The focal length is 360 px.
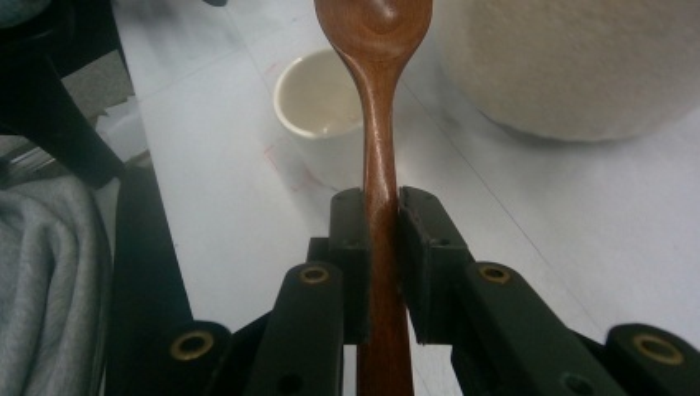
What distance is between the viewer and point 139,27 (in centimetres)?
35.2

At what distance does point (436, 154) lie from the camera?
0.239 metres

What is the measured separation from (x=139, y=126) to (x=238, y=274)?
971 mm

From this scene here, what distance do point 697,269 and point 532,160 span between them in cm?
9.7

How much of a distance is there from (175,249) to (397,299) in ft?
0.673

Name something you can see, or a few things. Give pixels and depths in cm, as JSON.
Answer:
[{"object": "small white cup", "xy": [321, 99], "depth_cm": 22.7}, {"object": "brown wooden spoon", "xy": [377, 99], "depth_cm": 10.5}, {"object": "grey sleeve", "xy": [52, 266], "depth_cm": 29.3}, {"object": "cream rice container", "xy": [580, 68], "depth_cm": 15.4}]

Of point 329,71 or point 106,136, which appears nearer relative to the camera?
point 329,71

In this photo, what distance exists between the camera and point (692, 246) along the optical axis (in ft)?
0.620

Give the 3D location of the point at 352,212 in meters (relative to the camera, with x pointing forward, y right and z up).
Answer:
(0.088, 0.001, -0.004)

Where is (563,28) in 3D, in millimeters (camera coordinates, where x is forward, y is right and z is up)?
(141, 85, 67)

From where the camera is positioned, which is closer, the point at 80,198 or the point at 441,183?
the point at 441,183

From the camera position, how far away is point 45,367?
25.8cm

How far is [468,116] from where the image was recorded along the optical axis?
24.6 cm

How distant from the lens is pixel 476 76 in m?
0.198

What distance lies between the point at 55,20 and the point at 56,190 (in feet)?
0.534

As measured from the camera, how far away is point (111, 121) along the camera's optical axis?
104.4 cm

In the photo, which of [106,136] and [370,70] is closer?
[370,70]

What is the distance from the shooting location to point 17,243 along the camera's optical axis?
31.2 centimetres
